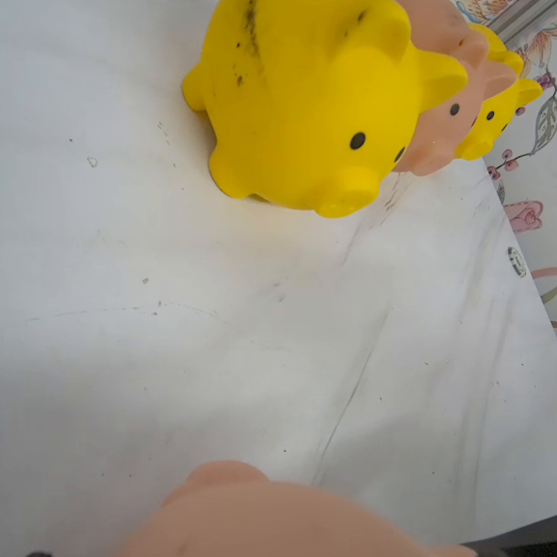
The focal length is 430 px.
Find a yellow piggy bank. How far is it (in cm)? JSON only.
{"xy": [311, 82], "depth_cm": 17.0}
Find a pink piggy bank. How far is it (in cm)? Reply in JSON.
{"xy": [443, 34], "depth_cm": 25.9}
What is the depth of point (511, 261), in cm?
55.6
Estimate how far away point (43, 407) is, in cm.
13.7
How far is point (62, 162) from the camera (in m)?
0.170
